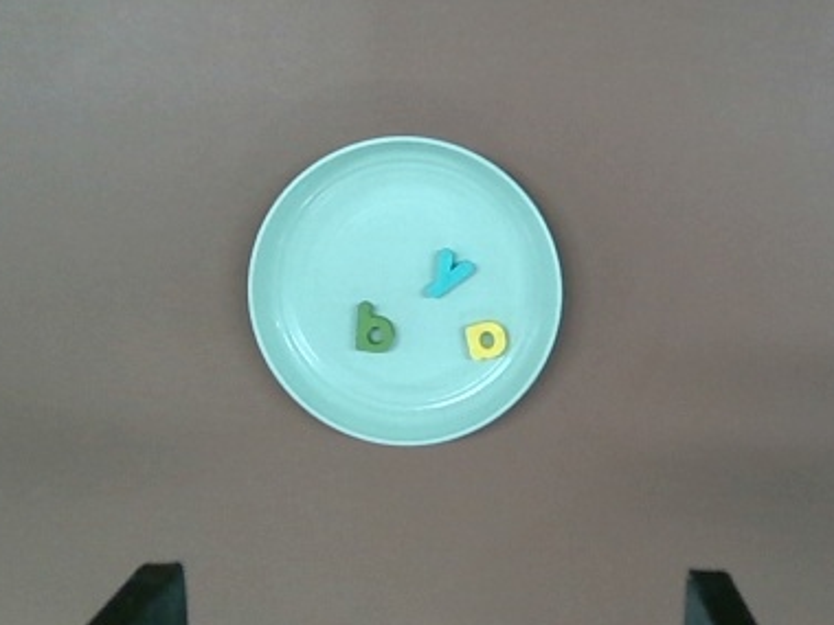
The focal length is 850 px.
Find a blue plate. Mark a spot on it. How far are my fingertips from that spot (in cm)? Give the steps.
Where the fingertips would meet: at (443, 588), depth ≈ 16.4 cm
Blue plate: at (402, 264), depth ≈ 55.4 cm
Ahead = object depth − fingertip depth = 55.4 − 16.4 = 39.0 cm
Right of the fingertips ≈ -5.2 cm
Down from the fingertips ≈ -7.0 cm
Total distance = √(ahead² + right² + down²) = √(39.0² + (-5.2)² + (-7.0)²) = 40.0 cm
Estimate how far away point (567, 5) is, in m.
0.534
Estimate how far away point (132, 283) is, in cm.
56.4
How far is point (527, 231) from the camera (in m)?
0.540
